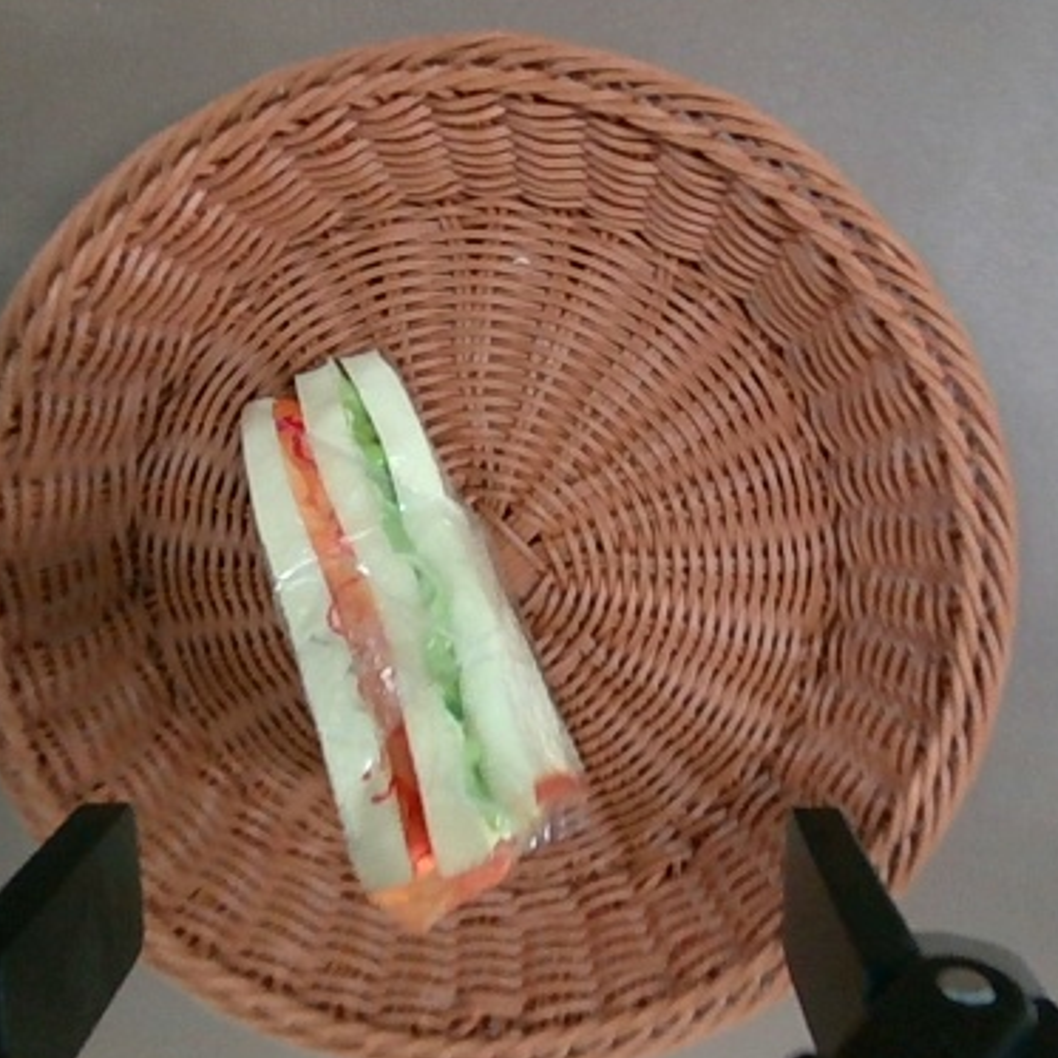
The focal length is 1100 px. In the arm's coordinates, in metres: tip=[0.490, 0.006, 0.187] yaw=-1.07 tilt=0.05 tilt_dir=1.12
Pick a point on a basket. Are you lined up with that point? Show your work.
Basket: pixel (832, 341)
Where the gripper would land: (511, 635)
Offset right in the image ≈ 0.087 m
Offset up in the image ≈ 0.069 m
Image right, in the arm's axes = (cos(yaw), sin(yaw)) = (cos(-1.07), sin(-1.07)) = (0.480, -0.877)
Image up, in the arm's axes = (-sin(yaw), cos(yaw)) = (0.877, 0.480)
Move = offset right × image right + offset up × image up = 0.087 × (0.480, -0.877) + 0.069 × (0.877, 0.480) = (0.102, -0.043) m
Goal = tip + move = (0.490, 0.006) + (0.102, -0.043) = (0.592, -0.037) m
Length of the move = √(0.102² + (-0.043)²) = 0.111 m
Lined up (within 0.02 m)? 0.111 ≥ 0.02, so no
